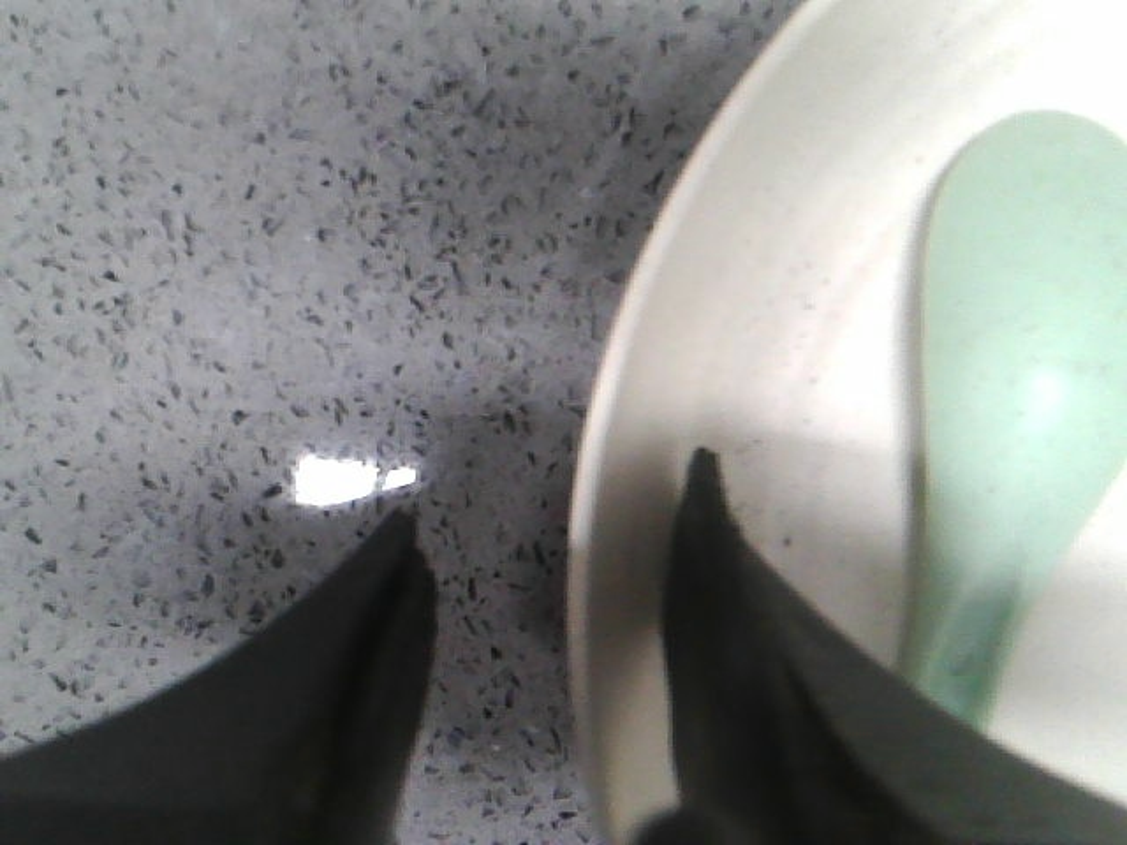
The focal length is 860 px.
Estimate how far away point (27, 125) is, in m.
0.142
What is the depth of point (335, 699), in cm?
8.0
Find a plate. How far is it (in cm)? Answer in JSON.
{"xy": [765, 335], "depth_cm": 13.3}
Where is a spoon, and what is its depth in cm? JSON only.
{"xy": [1023, 351], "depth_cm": 13.5}
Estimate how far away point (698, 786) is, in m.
0.102
